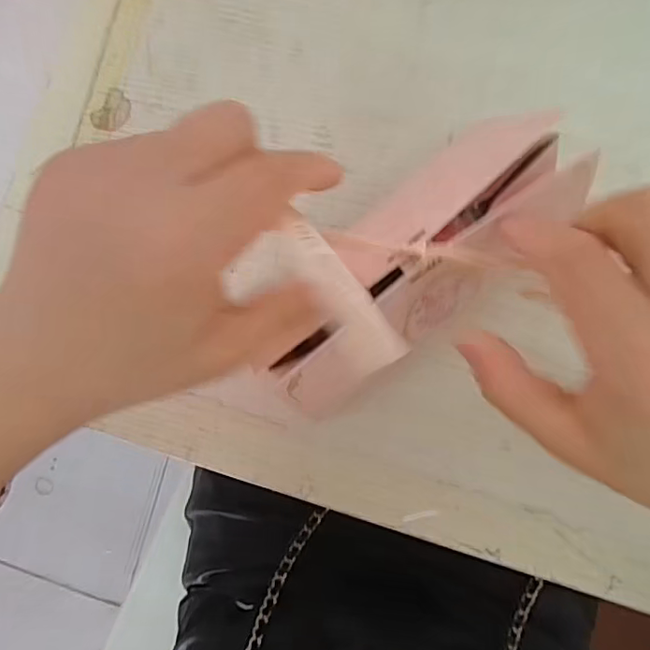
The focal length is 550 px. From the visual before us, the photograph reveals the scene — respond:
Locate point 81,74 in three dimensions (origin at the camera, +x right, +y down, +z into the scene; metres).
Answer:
(-0.149, -0.153, 0.324)

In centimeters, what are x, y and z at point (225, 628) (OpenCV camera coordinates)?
(-7.9, 23.7, 42.6)

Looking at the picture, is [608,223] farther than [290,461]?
No

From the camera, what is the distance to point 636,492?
19.4 cm

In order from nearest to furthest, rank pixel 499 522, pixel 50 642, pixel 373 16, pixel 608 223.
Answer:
pixel 608 223 < pixel 499 522 < pixel 373 16 < pixel 50 642

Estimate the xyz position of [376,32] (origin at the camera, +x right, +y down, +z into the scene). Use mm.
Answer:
(28, -168, 314)

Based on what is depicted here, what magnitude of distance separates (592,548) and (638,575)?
0.024m

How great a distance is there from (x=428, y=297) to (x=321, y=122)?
5.42 inches

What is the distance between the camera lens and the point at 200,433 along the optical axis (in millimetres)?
300

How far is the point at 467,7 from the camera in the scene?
310 mm

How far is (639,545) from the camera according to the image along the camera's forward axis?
28.2cm

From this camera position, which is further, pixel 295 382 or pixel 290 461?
pixel 290 461

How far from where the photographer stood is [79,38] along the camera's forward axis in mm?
326

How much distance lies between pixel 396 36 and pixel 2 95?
243 mm

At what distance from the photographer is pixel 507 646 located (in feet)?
1.322

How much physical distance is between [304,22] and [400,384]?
0.216 meters

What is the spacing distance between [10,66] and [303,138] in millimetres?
194

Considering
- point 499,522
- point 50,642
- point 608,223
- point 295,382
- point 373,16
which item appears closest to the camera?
point 608,223

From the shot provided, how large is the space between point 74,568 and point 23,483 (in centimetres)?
20.1

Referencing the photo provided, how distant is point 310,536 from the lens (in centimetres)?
43.9

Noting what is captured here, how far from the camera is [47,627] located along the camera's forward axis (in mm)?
1077

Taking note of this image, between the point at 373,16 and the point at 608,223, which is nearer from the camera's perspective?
the point at 608,223

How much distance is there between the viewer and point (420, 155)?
30.0 centimetres
